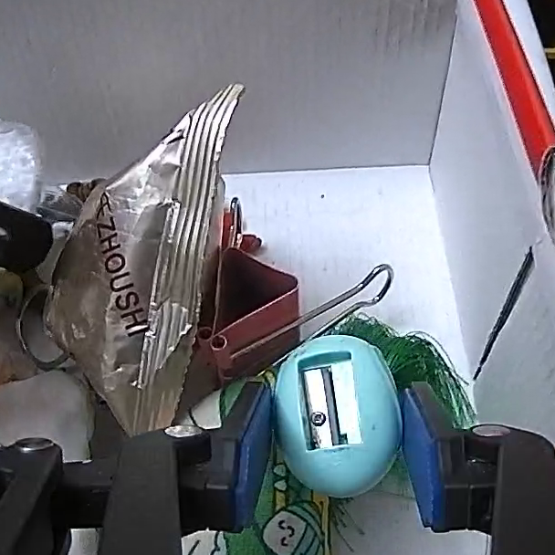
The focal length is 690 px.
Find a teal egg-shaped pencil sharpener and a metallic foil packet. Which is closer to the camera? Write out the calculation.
Teal egg-shaped pencil sharpener: at (340, 420), depth ≈ 13.4 cm
Metallic foil packet: at (137, 259), depth ≈ 16.9 cm
Compare the depths: 13.4 < 16.9
Closer to the camera: teal egg-shaped pencil sharpener
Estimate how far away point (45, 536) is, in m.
0.072
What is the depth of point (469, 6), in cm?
20.0
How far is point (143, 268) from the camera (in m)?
0.169
